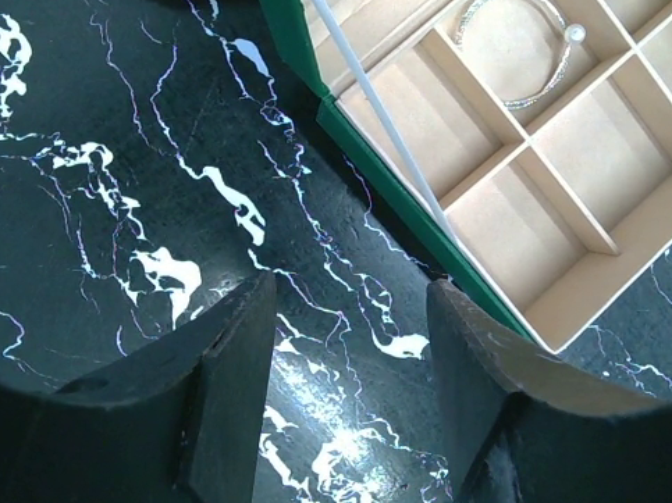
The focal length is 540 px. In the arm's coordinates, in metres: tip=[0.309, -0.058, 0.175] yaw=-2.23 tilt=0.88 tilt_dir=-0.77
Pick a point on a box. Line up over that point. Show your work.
Box: at (564, 193)
Spot straight below the gripper: (321, 258)
Gap right in the image ~ 0.130 m
Gap up in the image ~ 0.038 m
Image right, in the arm's axes = (cos(yaw), sin(yaw)) = (cos(-2.23), sin(-2.23)) = (-0.612, -0.790)
Image up, in the arm's axes = (-sin(yaw), cos(yaw)) = (0.790, -0.612)
Move = gap right * image right + gap up * image up = 0.130 * (-0.612, -0.790) + 0.038 * (0.790, -0.612) = (-0.050, -0.126) m
Target = tip + move = (0.309, -0.058) + (-0.050, -0.126) = (0.259, -0.184) m
Distance to move = sqrt((-0.050)**2 + (-0.126)**2) = 0.136 m
Lined up before the move (within 0.02 m)? 0.136 >= 0.02, so no
